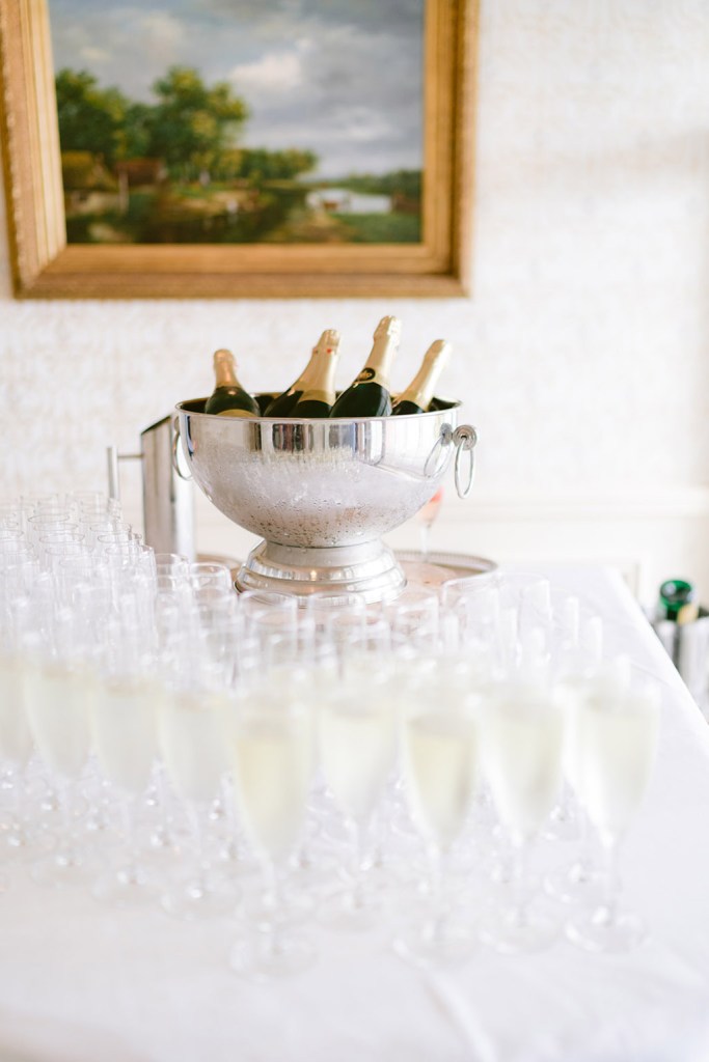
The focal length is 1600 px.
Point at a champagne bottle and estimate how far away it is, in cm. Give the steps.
Location: (372, 376)
Opposite edges: (356, 415), (397, 317)
Size in pixels = √((397 - 356)² + (415 - 317)²) = 106 px
Real size ≈ 13.6 cm
Distance from the camera = focal length × real size / size in pixels = 1600 × 13.6 / 106 = 205.3 cm
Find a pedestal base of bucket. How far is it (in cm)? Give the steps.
Location: (324, 571)
Opposite edges: (239, 569), (405, 576)
Size in pixels = √((405 - 239)² + (576 - 569)²) = 166 px
Real size ≈ 20.5 cm
Distance from the camera = focal length × real size / size in pixels = 1600 × 20.5 / 166 = 197.6 cm
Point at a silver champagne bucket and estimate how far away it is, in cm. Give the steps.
Location: (323, 490)
Opposite edges: (202, 490), (470, 485)
Size in pixels = √((470 - 202)² + (490 - 485)²) = 268 px
Real size ≈ 32.5 cm
Distance from the camera = focal length × real size / size in pixels = 1600 × 32.5 / 268 = 194.0 cm
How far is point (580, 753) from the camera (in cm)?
147.3
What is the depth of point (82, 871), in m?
1.55
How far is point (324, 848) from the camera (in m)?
1.59
